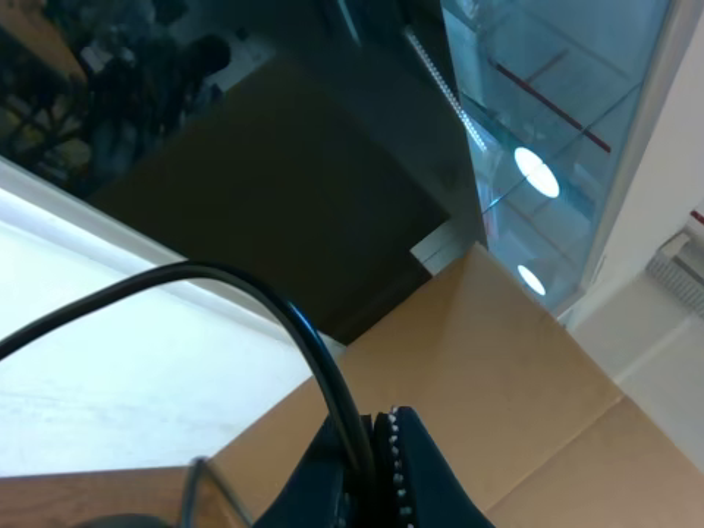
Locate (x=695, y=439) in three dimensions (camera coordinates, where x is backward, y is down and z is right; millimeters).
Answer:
(-2989, 1148, 2253)

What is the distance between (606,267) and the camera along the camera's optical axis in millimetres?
2288

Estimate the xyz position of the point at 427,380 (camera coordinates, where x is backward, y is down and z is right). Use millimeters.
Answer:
(-964, 237, 155)

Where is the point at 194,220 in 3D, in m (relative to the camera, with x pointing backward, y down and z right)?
(-0.605, -0.054, -0.196)

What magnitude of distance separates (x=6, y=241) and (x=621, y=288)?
3.595 m

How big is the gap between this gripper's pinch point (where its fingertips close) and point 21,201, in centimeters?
41.7

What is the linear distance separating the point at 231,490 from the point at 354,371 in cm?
36.2

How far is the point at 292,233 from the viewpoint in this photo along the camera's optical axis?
73.8 cm

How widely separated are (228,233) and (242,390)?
37.3 centimetres

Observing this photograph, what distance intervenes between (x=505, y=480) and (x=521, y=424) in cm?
10.5

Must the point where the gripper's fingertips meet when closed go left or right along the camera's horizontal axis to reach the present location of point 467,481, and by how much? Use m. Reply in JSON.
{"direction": "right", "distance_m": 0.212}

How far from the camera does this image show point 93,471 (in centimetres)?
78.6

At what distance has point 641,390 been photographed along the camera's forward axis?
316.6cm

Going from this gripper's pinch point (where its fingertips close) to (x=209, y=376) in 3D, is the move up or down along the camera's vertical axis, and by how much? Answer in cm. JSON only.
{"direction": "down", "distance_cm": 14.8}

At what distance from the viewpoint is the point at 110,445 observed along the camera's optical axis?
761mm

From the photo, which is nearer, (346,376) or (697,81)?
(346,376)

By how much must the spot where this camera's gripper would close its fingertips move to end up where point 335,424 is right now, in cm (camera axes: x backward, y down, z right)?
(1.2, -0.6, -0.6)

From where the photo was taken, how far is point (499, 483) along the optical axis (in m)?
0.861

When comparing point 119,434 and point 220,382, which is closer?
point 119,434

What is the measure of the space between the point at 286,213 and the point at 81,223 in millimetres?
290

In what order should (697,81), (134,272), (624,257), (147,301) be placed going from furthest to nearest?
1. (624,257)
2. (697,81)
3. (147,301)
4. (134,272)

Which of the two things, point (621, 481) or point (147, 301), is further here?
point (621, 481)

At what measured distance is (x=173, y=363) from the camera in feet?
2.286

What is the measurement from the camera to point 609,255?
6.913 feet

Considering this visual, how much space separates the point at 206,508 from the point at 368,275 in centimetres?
56.6

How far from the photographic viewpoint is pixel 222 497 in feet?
3.330

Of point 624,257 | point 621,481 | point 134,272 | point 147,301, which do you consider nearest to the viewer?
point 134,272
